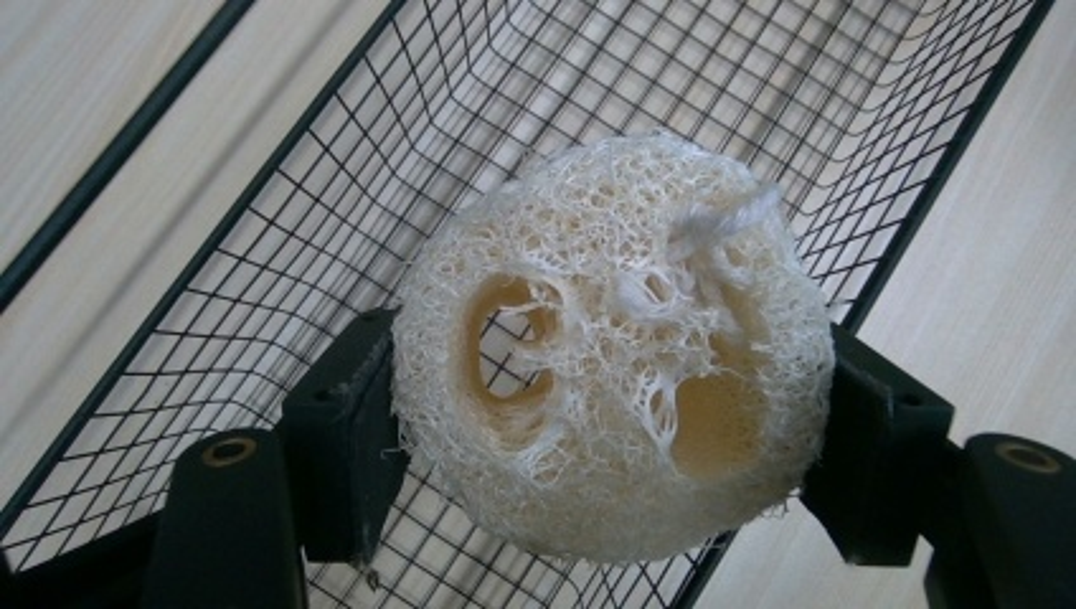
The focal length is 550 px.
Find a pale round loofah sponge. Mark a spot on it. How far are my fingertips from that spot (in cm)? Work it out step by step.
Where the fingertips would meet: pixel (585, 341), depth ≈ 11.4 cm
Pale round loofah sponge: pixel (610, 463), depth ≈ 7.5 cm
Forward = object depth - fingertip depth = 7.5 - 11.4 = -3.9 cm
Right of the fingertips ≈ 0.0 cm
Down from the fingertips ≈ 1.4 cm
Straight-line distance = sqrt(forward^2 + right^2 + down^2) = sqrt((-3.9)^2 + 0.0^2 + 1.4^2) = 4.1 cm
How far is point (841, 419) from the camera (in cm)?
7.7
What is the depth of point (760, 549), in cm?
20.9
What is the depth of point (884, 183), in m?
0.225
